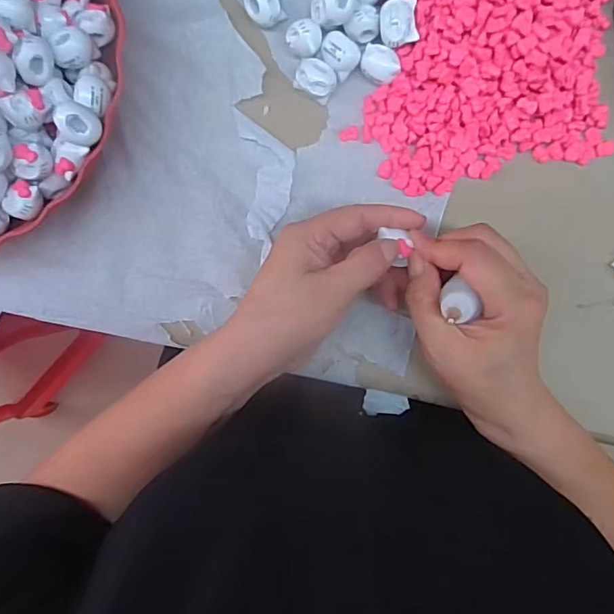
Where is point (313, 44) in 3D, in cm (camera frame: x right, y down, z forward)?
(0.4, -15.8, 30.1)

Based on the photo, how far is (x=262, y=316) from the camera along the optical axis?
273 mm

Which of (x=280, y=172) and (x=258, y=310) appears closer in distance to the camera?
(x=258, y=310)

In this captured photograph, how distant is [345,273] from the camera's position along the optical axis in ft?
0.899

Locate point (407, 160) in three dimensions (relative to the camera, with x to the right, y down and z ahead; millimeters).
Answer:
(63, -93, 321)

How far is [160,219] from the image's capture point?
1.076 feet

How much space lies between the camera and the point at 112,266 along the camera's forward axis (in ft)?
1.078

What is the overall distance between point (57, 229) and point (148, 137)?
0.276 feet

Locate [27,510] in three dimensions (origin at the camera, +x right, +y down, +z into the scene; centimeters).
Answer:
(-15.0, 10.9, 27.1)

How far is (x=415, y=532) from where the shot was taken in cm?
40.3

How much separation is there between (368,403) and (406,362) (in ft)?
0.128

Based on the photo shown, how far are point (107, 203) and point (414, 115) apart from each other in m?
0.204

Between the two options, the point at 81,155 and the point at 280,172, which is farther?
the point at 280,172

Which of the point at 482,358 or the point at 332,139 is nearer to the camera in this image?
the point at 482,358

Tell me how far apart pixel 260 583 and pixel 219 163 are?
0.935 ft

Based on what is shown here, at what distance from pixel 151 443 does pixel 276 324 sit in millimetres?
104

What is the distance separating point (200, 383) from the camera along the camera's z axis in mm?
291

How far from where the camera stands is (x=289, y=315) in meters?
0.270

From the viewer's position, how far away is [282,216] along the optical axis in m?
0.329

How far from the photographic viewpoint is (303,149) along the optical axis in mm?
326

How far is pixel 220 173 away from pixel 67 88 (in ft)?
0.332
